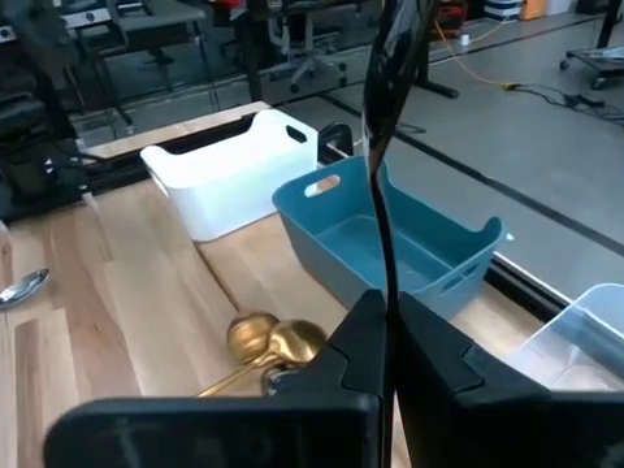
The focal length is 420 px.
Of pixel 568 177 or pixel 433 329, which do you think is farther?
pixel 568 177

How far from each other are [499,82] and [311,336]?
3.320 meters

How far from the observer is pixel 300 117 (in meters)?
2.966

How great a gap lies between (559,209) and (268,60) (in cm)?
261.6

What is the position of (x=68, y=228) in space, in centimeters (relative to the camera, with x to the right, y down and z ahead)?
(-31.4, -0.8, 57.6)

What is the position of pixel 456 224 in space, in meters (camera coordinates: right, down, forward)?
(0.144, -0.010, 0.405)

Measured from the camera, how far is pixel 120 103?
10.785 feet

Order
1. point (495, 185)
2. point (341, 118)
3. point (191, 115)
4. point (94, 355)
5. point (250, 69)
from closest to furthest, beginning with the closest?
1. point (94, 355)
2. point (495, 185)
3. point (250, 69)
4. point (341, 118)
5. point (191, 115)

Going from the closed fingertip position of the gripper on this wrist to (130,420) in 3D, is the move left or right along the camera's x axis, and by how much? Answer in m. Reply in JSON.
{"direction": "left", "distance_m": 0.036}

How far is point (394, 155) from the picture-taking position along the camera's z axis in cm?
237.8

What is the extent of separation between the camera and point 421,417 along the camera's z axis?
0.234ft

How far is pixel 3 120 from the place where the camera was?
0.531 m

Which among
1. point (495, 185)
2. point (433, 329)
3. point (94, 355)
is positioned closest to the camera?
point (433, 329)

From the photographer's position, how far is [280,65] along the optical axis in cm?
355.5

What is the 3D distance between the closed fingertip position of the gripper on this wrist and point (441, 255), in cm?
34.4

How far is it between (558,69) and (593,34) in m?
1.241

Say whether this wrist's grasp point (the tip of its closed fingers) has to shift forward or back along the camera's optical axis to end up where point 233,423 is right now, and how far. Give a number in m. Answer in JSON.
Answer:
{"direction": "back", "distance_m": 0.072}

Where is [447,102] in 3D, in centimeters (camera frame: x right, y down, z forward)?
(97.4, -94.3, 292.8)

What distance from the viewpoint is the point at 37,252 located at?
538mm

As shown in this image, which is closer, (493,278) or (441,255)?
(493,278)

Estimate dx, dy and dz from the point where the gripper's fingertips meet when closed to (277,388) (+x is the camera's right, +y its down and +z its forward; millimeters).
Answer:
(-47, 105, 232)

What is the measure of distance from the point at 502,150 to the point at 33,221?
2.294 meters

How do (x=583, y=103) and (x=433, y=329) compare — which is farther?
(x=583, y=103)

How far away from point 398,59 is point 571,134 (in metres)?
2.824

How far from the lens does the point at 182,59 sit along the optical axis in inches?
137.73

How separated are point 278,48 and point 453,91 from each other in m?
1.405

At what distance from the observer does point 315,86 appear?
338.6 cm
